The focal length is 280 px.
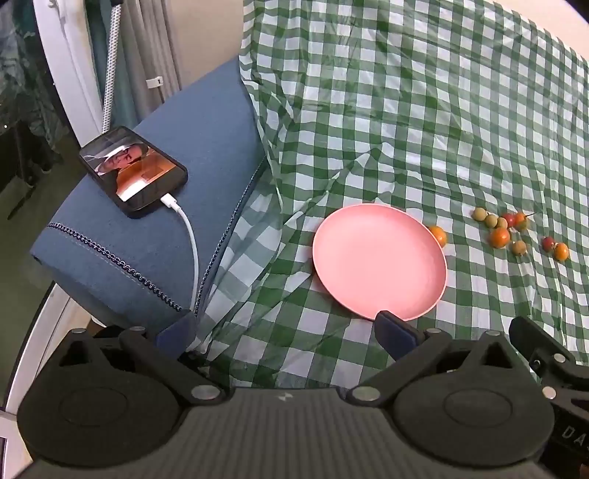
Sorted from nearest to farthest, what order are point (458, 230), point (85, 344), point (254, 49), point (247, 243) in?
point (85, 344)
point (247, 243)
point (458, 230)
point (254, 49)

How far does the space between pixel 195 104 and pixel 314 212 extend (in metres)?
0.26

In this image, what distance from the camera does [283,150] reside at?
50.8cm

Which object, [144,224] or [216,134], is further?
[216,134]

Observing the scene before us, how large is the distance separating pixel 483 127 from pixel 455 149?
0.10 metres

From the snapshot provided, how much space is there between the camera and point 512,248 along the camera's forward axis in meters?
0.38

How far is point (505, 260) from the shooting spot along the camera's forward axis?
0.37 metres

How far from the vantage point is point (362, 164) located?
0.50 metres

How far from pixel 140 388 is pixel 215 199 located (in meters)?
0.28

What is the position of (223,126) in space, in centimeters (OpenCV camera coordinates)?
(-9.0, -16.7, 35.3)

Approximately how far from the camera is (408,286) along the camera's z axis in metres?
0.35

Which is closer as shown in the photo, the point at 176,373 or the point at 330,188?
the point at 176,373

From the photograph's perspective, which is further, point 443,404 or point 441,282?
point 441,282

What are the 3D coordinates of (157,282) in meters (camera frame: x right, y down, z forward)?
(-0.121, 0.034, 0.232)

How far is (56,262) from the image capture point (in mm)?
187

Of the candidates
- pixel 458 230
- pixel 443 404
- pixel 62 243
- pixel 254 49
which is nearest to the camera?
pixel 443 404

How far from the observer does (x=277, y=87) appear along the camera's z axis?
1.563 feet

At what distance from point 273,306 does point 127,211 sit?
7.91 inches

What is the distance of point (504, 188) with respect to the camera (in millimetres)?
468

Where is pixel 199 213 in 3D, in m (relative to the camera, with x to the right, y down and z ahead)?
(-0.097, -0.035, 0.290)

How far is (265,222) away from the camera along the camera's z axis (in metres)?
0.38

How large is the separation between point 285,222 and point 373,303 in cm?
16.5
